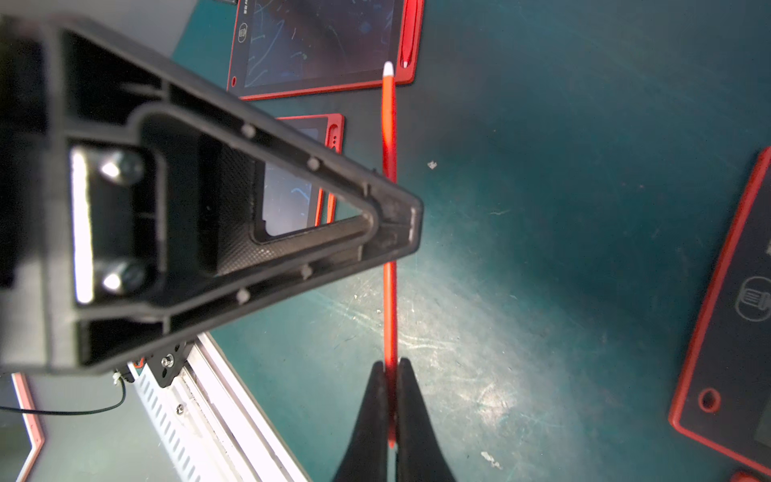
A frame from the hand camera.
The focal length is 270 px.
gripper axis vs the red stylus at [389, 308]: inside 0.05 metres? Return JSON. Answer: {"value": true}
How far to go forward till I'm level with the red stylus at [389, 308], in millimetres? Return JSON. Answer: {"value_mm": 8}
